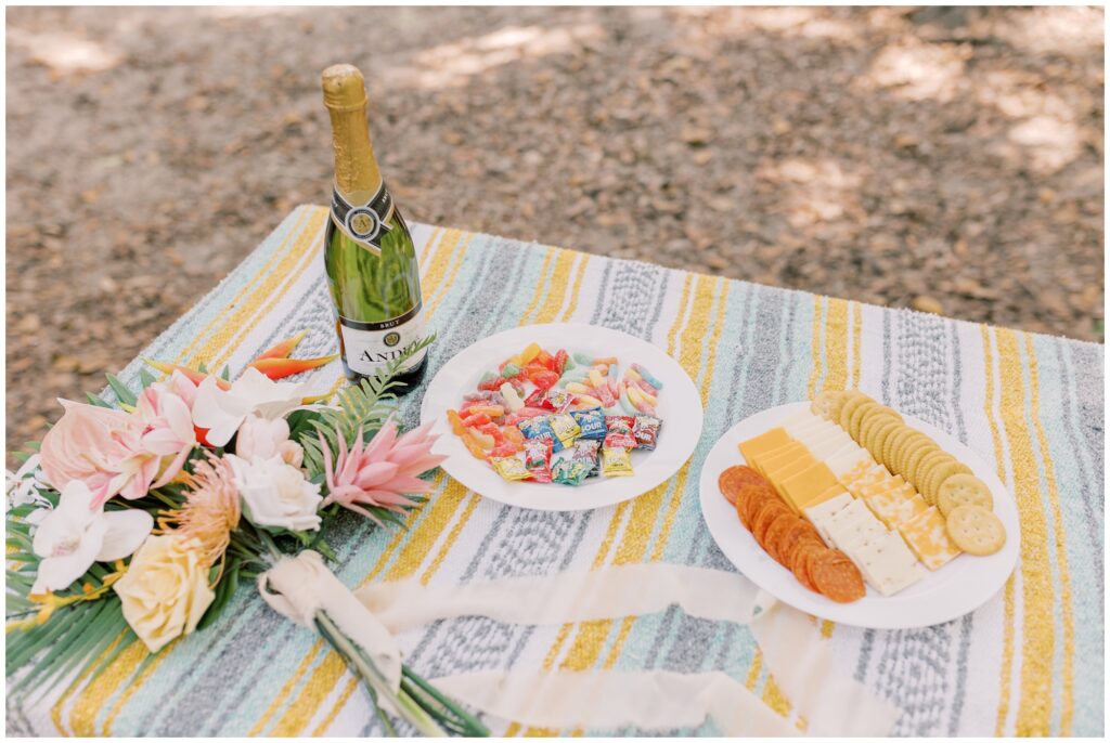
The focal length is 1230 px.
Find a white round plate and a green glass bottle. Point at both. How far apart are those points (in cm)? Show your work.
White round plate: at (873, 608), depth ~ 93.3 cm
Green glass bottle: at (369, 246), depth ~ 110.3 cm
Difference across the image ~ 50.1 cm
Depth difference = 110.3 - 93.3 = 17.0 cm
Total distance = sqrt(difference across the image**2 + depth difference**2) = sqrt(50.1**2 + 17.0**2) = 52.9 cm
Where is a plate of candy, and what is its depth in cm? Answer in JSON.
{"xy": [563, 416], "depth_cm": 107.7}
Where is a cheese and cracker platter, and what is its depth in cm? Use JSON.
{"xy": [861, 512], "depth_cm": 97.0}
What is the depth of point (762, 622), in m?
0.952
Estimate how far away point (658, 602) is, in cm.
97.6
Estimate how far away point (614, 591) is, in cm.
98.4
